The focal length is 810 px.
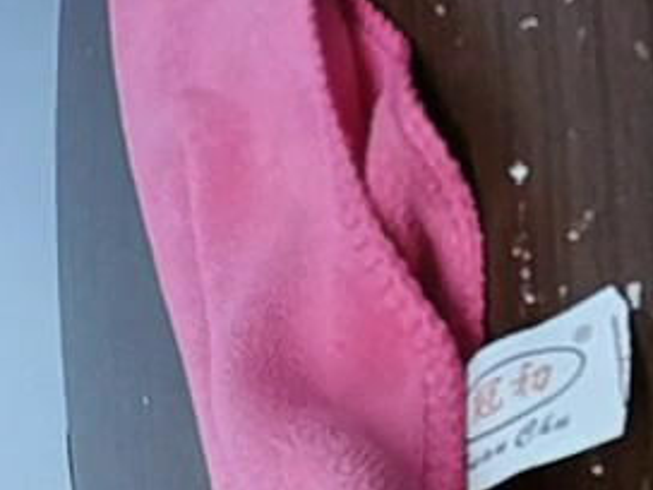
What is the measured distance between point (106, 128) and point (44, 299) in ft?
0.80

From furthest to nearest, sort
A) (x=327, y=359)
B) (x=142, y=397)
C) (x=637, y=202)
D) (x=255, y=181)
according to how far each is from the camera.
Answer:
(x=142, y=397), (x=255, y=181), (x=327, y=359), (x=637, y=202)

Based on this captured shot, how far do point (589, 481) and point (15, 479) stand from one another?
1.916 ft

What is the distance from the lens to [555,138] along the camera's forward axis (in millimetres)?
113

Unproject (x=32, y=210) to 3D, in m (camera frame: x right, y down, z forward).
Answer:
(-0.230, -0.024, 0.605)

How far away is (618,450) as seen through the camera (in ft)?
0.34

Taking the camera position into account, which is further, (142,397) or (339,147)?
(142,397)

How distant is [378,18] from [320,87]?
19 millimetres

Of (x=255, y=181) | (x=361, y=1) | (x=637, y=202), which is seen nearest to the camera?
(x=637, y=202)

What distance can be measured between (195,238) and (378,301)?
0.234 ft

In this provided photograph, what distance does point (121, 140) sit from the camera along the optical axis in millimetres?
379

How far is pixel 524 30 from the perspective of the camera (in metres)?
0.12

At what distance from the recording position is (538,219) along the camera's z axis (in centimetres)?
11.8

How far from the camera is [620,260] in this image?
0.339 ft

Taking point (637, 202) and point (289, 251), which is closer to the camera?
point (637, 202)

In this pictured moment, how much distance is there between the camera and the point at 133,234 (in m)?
0.36

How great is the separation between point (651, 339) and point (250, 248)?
90mm

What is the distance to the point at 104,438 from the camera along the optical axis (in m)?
0.46

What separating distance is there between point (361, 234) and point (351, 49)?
0.04 m

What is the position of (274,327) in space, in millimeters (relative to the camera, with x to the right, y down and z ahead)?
(-9, 15, 145)

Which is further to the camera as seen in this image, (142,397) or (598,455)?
(142,397)

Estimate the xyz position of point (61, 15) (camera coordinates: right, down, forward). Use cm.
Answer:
(-21.1, -17.5, 59.4)

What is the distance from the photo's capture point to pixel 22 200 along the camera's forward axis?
1.974 feet
